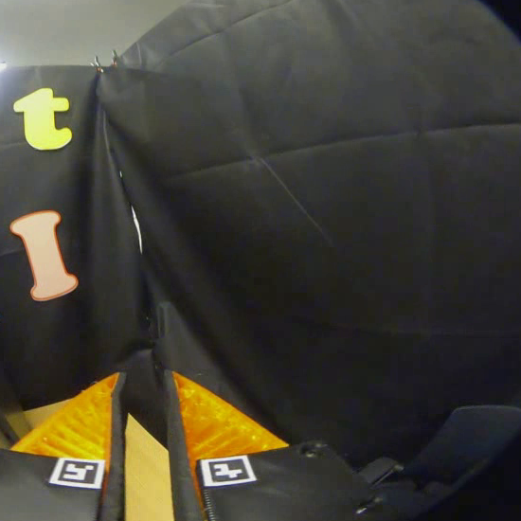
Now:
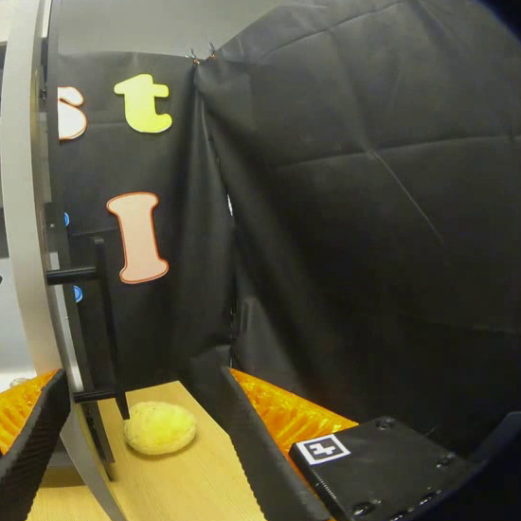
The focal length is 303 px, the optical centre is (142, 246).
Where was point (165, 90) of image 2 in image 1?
[65, 103]
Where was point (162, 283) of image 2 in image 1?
[74, 297]
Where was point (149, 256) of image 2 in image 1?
[57, 272]
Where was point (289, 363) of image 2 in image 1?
[210, 361]
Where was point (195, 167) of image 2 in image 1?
[98, 179]
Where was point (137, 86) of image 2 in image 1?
[37, 102]
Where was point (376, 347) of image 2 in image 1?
[286, 347]
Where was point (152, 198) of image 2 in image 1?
[54, 216]
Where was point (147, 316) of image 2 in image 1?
[64, 329]
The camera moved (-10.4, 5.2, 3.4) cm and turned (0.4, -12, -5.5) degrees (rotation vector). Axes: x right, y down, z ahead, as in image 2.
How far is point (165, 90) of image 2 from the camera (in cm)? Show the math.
Match in image 1: (65, 103)
Lens distortion: too large to triangulate
Depth ≈ 103.7 cm
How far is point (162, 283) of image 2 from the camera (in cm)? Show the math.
Match in image 1: (74, 297)
Lens distortion: too large to triangulate
Depth ≈ 102.6 cm
